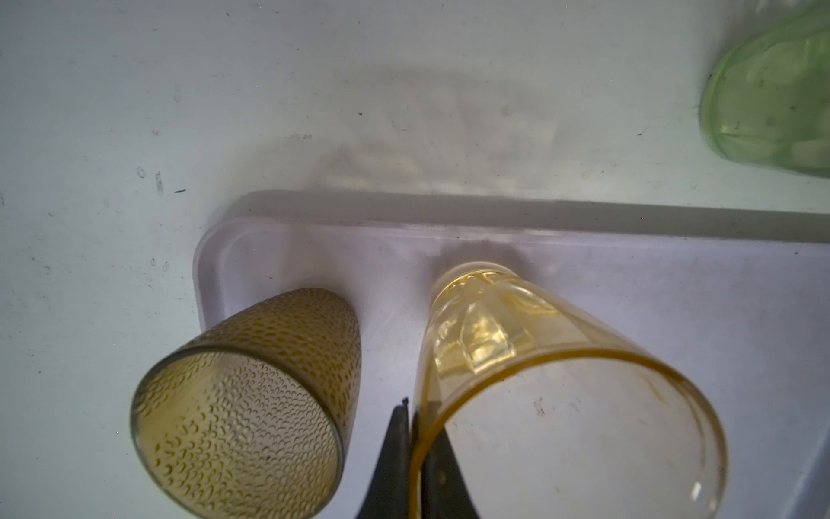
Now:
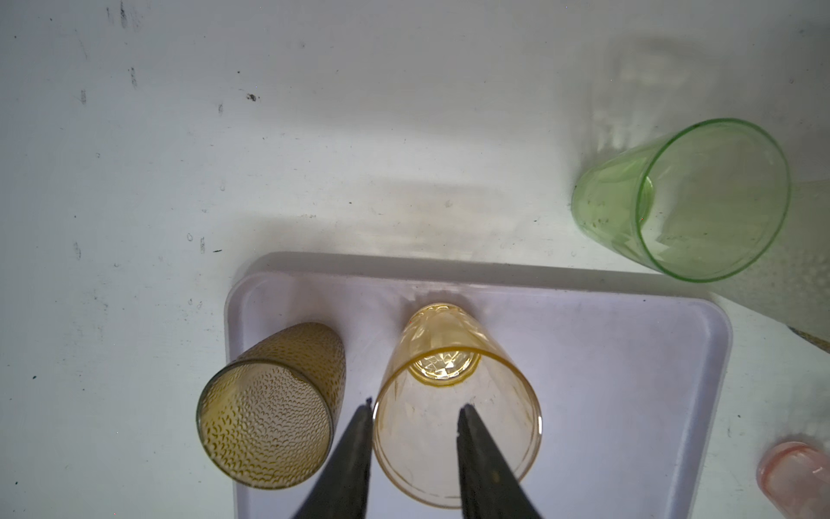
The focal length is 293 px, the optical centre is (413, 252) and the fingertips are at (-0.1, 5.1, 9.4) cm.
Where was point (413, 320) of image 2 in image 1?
[450, 294]
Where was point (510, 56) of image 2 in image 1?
out of view
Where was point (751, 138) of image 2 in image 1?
out of view
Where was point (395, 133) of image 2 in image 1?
out of view
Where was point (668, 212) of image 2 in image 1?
out of view
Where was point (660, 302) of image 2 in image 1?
[819, 255]
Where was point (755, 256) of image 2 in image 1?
out of view
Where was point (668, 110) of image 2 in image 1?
out of view
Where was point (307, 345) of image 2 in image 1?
[301, 321]
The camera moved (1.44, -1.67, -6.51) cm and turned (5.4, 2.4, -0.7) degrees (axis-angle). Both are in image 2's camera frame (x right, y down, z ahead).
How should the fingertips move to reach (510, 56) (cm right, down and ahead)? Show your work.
In image 1: out of view, so can't triangulate
Estimated depth ≈ 19.9 cm
Right of the camera ≈ 6.6 cm
Down from the camera ≈ -12.5 cm
From the fingertips = (right, down, depth) - fingertips = (6.6, -12.5, 19.9) - (-0.1, 5.1, 9.4) = (6.7, -17.6, 10.5) cm
If I closed now, would that point be between the fingertips? no
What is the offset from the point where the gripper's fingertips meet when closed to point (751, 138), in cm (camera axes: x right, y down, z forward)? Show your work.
In image 1: out of view, so can't triangulate
Estimated depth ≈ 13.9 cm
Right of the camera ≈ 16.1 cm
Down from the camera ≈ -5.1 cm
From the fingertips = (right, down, depth) - fingertips = (16.1, -5.1, 13.9) - (-0.1, 5.1, 9.4) = (16.2, -10.2, 4.5) cm
If I closed now, would that point be between the fingertips? no
